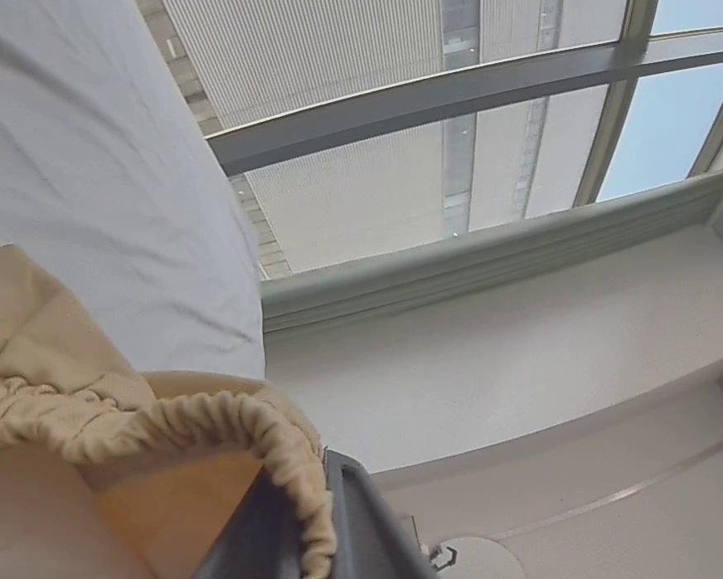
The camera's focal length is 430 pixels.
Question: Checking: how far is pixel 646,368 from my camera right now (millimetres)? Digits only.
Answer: 1998

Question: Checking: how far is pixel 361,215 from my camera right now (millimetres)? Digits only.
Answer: 1739

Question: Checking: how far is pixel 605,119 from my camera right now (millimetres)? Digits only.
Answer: 1701

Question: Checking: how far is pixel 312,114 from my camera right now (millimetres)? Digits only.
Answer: 1397

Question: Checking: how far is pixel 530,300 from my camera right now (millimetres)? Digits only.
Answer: 2217

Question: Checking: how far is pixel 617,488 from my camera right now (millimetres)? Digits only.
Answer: 2340

